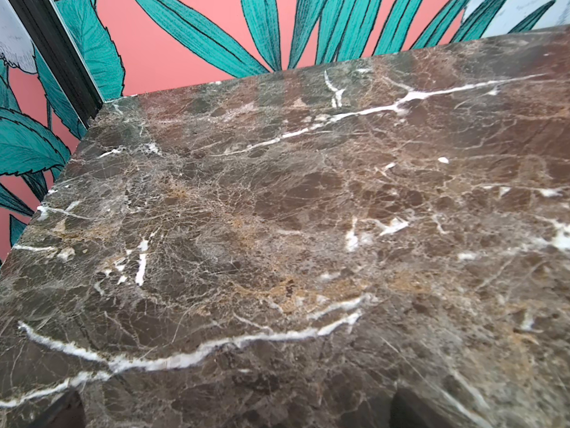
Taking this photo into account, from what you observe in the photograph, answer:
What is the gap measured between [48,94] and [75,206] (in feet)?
0.67

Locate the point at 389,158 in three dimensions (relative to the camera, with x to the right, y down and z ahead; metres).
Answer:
(0.079, -0.040, 0.261)

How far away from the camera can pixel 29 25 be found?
1.097ft

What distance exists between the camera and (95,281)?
0.21 metres

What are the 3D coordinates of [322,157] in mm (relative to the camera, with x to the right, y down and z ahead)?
(28, -44, 271)

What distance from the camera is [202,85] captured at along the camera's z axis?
379 millimetres

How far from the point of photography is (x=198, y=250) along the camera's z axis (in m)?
0.22

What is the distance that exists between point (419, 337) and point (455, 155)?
0.14m

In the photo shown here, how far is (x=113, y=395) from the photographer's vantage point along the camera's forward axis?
0.515ft

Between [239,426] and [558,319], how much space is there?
0.16 meters

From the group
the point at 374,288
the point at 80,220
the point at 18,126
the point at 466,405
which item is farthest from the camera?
the point at 18,126

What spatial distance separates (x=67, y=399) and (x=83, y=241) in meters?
0.19

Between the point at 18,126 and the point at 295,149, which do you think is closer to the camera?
the point at 295,149

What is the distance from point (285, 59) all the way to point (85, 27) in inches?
10.08

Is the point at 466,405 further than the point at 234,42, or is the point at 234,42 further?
the point at 234,42

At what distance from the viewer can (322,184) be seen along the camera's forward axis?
0.821 feet

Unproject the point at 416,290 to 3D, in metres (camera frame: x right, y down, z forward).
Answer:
(0.072, 0.041, 0.189)

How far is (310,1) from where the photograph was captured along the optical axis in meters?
0.37

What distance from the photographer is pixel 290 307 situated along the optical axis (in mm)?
186

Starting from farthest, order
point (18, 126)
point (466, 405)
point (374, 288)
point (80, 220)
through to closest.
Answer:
1. point (18, 126)
2. point (80, 220)
3. point (374, 288)
4. point (466, 405)

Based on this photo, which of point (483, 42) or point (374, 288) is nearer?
point (374, 288)

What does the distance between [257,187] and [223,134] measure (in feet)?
0.28

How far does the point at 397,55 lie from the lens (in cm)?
36.3
